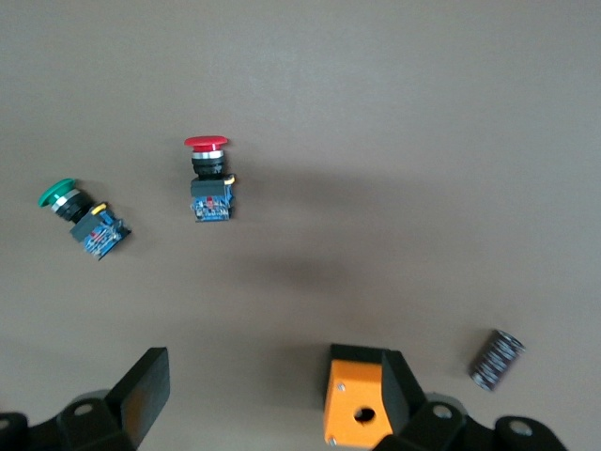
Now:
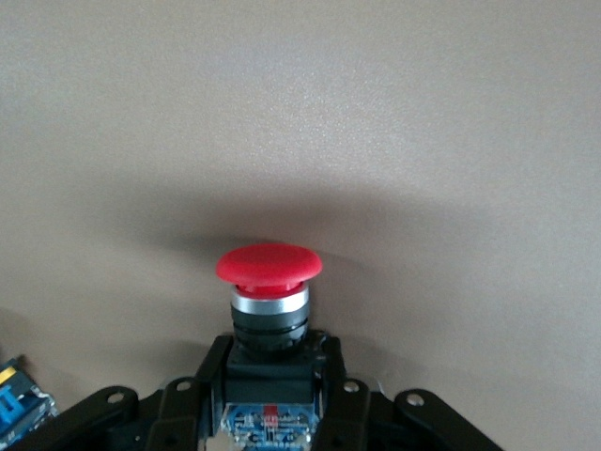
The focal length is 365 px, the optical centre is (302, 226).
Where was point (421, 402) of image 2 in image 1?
on the gripper
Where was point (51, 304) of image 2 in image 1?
[115, 175]
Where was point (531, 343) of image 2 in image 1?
[326, 161]
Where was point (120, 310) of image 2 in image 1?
[146, 173]
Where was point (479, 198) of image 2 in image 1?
[291, 99]
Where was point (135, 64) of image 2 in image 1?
[133, 59]
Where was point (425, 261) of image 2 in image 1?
[273, 130]
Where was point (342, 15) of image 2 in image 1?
[218, 26]
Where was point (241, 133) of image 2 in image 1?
[185, 84]
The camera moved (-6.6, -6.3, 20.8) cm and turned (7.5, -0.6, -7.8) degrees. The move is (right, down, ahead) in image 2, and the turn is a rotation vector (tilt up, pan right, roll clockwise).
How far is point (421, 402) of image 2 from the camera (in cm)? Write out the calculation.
In image 1: it moves with the camera, so can't triangulate
Estimated depth ≈ 10.6 cm
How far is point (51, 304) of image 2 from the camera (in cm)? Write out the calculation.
In image 1: (115, 175)
Lens distortion: small
Without the rotation = (115, 175) rotated by (-7.5, 0.6, 7.8) degrees = (128, 199)
Disparity in y = 199 − 304 = -105 px
Pixels from centre = 199 − 226 = -27 px
Depth = (focal length × move down − pixels from centre × move ahead) / disparity = (365 × (-6.3) − (-27) × 20.8) / (-105) = (-2299.5 − (-561.6)) / (-105) = -1737.9 / (-105) = 16.6 cm
